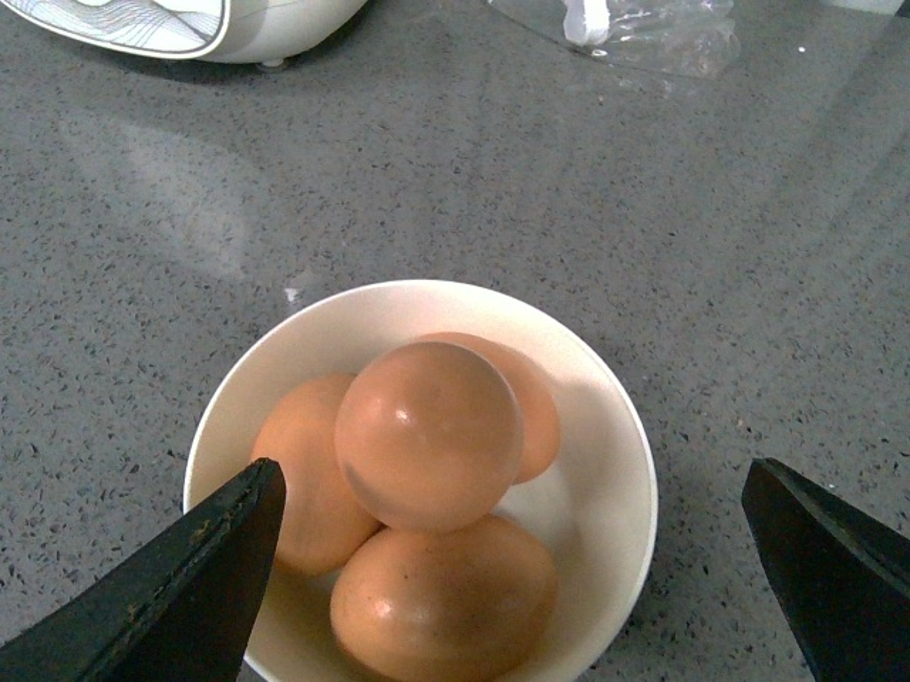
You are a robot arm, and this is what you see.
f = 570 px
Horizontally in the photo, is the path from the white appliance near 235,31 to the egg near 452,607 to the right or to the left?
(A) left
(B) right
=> (B) right
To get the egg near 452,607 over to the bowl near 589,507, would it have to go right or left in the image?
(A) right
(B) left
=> (A) right
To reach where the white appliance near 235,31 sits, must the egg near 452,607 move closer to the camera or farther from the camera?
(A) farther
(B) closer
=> (A) farther
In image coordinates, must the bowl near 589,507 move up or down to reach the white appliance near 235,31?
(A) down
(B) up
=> (B) up
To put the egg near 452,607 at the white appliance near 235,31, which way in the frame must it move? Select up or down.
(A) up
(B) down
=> (A) up
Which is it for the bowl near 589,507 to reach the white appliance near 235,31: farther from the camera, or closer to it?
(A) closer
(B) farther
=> (B) farther
